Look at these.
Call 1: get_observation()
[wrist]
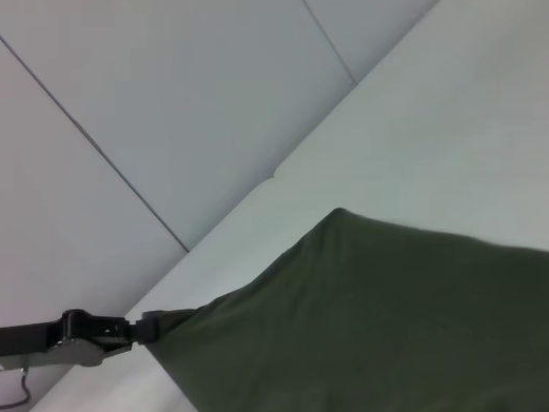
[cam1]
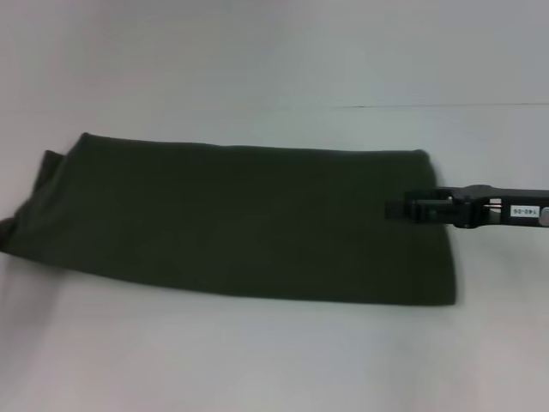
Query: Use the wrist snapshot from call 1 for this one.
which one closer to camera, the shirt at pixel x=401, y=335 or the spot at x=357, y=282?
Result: The shirt at pixel x=401, y=335.
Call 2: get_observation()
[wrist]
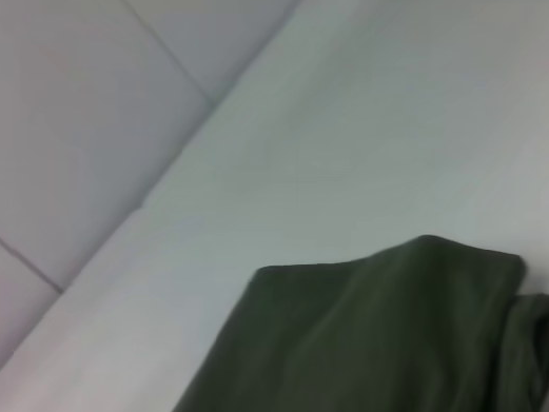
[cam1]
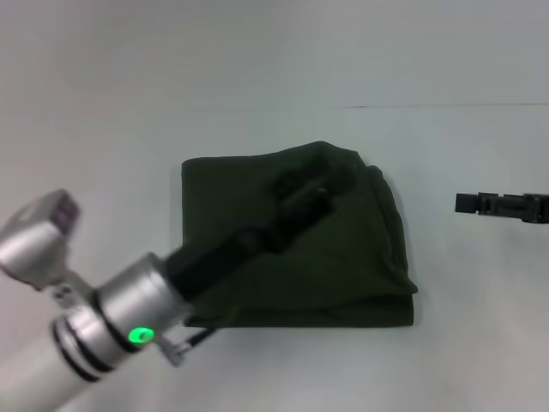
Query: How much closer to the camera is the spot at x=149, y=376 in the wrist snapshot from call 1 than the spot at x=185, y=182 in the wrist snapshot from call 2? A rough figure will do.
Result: 23 centimetres.
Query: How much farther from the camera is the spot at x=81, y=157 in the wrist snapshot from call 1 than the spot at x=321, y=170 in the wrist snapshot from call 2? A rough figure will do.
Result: 18 centimetres.
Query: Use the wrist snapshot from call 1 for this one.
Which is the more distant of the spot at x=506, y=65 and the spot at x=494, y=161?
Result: The spot at x=506, y=65.
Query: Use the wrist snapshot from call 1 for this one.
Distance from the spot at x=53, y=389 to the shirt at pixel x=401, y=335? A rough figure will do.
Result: 53 centimetres.
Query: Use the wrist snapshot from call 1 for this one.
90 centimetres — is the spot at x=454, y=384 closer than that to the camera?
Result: Yes.
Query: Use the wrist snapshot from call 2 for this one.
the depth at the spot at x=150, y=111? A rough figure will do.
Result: 101 centimetres.
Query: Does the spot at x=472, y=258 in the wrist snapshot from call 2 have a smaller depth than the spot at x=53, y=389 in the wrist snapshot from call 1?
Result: Yes.
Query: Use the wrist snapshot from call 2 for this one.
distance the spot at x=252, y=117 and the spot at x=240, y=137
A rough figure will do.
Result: 5 centimetres.
